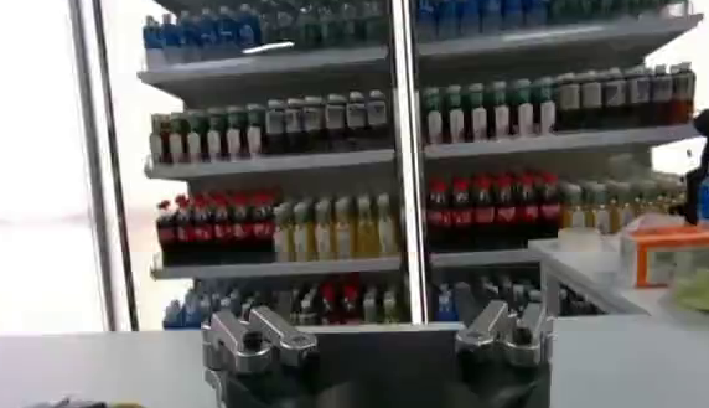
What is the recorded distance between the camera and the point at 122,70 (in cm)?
206.5

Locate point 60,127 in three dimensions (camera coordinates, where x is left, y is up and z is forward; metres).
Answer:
(1.520, 0.396, 2.142)

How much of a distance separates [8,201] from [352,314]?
2050 millimetres

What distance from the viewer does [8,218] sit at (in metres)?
2.220

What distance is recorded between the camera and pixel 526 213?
129.8cm

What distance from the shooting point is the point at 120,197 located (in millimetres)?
1384

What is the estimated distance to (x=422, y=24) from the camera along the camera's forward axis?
1.374m

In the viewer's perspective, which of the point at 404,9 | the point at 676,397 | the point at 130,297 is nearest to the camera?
the point at 676,397

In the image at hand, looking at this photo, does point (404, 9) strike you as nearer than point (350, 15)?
Yes

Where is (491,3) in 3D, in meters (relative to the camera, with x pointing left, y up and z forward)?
(-0.451, 0.660, 1.343)

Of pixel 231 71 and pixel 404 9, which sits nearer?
pixel 404 9

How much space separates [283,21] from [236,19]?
17.3cm

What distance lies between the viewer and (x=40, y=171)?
2177mm

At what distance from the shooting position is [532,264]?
56.46 inches

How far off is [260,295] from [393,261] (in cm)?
53.2

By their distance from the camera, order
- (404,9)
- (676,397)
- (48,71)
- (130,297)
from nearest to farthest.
(676,397), (404,9), (130,297), (48,71)

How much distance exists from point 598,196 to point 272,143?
3.564ft

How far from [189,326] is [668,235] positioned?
4.635 feet

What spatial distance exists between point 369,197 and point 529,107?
59.7cm

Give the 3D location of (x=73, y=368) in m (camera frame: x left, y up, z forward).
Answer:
(0.383, -0.225, 0.561)

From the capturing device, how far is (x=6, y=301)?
7.435ft

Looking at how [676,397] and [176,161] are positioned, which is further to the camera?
[176,161]

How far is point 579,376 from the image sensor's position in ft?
1.440
